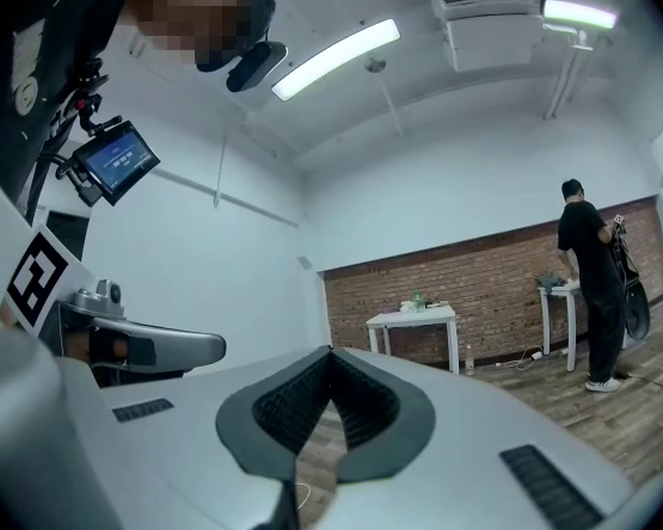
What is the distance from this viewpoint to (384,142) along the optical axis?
2226mm

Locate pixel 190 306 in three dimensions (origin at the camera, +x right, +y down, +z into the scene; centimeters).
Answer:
(-116.0, 34.7, 123.8)

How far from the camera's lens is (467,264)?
1.777 m

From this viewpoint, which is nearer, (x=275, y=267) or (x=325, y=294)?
(x=275, y=267)

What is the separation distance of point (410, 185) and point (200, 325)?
2.692m

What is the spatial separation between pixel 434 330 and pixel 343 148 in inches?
109.42

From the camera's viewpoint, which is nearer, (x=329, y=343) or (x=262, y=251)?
(x=262, y=251)

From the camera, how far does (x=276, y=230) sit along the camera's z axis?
2.248 meters

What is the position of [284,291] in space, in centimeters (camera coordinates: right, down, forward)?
(-59.2, 34.5, 223.0)

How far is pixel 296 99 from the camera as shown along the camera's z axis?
5.434 ft

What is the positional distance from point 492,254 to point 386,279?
131.6cm

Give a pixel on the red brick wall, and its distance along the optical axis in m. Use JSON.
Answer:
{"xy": [482, 285], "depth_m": 1.675}

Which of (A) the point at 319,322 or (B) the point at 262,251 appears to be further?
(A) the point at 319,322

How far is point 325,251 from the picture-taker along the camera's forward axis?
8.492 ft

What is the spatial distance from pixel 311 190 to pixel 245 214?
52.34 inches

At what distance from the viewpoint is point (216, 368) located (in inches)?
51.25

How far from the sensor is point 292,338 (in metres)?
2.176

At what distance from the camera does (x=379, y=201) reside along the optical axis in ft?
7.323
